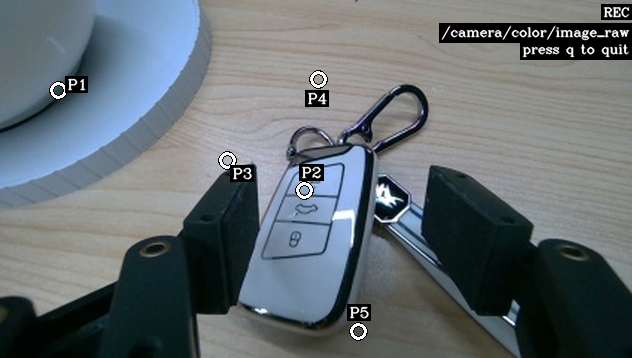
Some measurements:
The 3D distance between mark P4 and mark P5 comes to 11.5cm.
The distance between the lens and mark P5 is 11.1cm.
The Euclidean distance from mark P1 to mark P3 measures 8.2cm.
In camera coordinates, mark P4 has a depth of 16.3cm.
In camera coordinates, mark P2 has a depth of 11.6cm.
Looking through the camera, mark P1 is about 14.4cm away.
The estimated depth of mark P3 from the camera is 14.5cm.
